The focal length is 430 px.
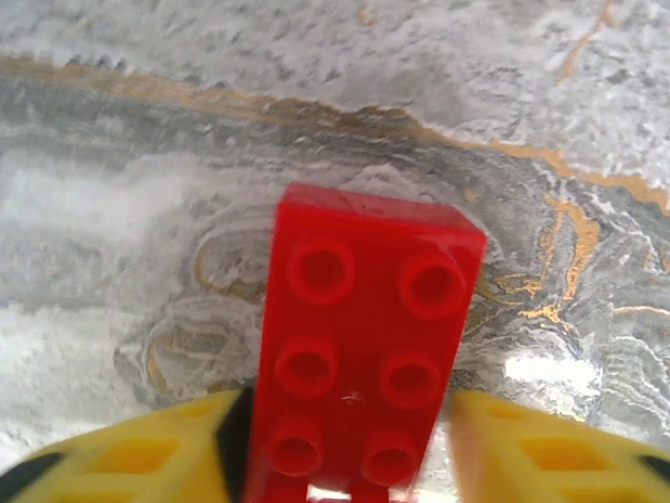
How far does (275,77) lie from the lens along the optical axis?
73 mm

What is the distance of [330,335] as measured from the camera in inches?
2.56

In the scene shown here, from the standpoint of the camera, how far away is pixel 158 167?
0.078 meters

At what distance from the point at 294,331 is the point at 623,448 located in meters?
0.053

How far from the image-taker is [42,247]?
3.25 inches

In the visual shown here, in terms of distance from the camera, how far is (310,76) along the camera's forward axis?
0.073 meters

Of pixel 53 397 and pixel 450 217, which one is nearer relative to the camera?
pixel 450 217

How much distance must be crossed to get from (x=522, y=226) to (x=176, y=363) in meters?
0.076

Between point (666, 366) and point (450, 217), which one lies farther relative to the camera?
point (666, 366)

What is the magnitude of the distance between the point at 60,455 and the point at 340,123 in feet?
0.225

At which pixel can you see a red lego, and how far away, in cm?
(365,352), 6.6 cm

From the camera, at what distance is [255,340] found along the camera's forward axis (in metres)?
0.089

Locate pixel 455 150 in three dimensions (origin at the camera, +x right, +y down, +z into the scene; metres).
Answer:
(0.022, -0.018, 0.076)

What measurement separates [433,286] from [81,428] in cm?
8.7

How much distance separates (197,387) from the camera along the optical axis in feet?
0.304

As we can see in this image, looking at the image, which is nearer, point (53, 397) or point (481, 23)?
point (481, 23)

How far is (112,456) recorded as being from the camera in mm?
67

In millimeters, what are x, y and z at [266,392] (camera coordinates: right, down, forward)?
(-11, 23, 69)
